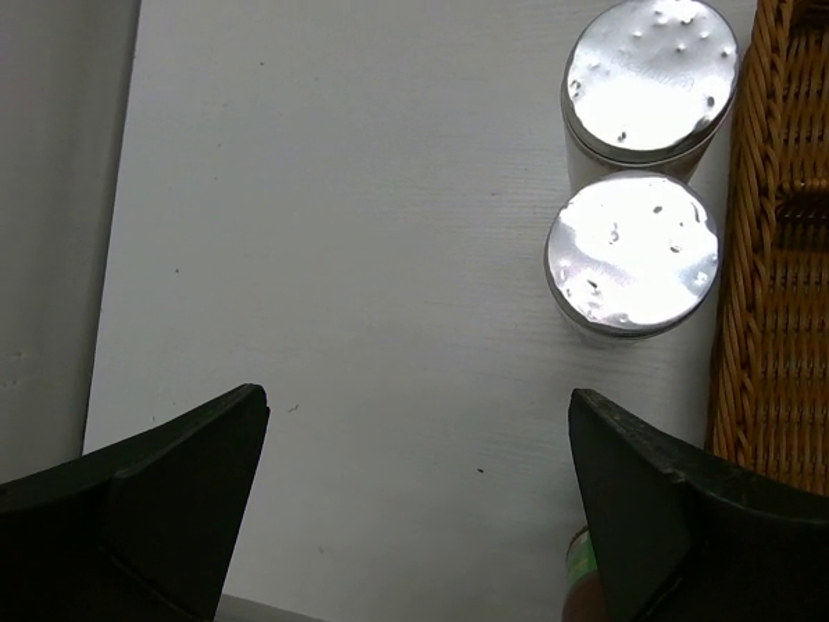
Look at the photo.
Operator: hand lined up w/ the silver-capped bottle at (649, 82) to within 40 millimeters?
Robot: no
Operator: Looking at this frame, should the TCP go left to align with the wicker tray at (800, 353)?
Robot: no
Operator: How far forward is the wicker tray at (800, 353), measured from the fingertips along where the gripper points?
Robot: 10.1 centimeters
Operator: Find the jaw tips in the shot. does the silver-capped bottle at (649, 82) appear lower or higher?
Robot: higher
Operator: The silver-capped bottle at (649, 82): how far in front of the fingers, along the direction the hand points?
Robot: 10.5 centimeters
